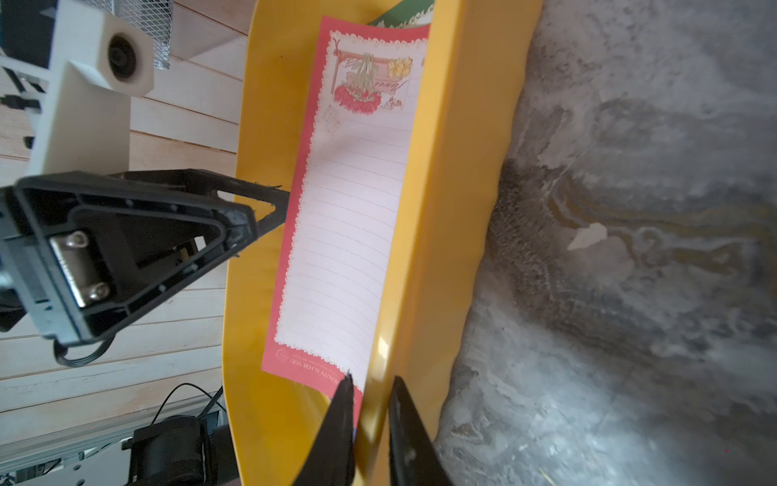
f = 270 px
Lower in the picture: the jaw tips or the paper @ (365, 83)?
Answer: The jaw tips
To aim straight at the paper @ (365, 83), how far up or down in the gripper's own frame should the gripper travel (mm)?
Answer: Up: 93 millimeters
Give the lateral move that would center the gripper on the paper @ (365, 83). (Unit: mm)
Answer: Left: 6 millimeters
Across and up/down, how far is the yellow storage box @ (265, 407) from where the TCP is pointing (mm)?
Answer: Left: 103 millimeters, then down: 158 millimeters
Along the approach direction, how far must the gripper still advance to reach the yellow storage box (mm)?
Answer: Around 99 millimeters
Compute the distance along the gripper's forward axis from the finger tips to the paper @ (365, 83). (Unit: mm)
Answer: Around 123 millimeters
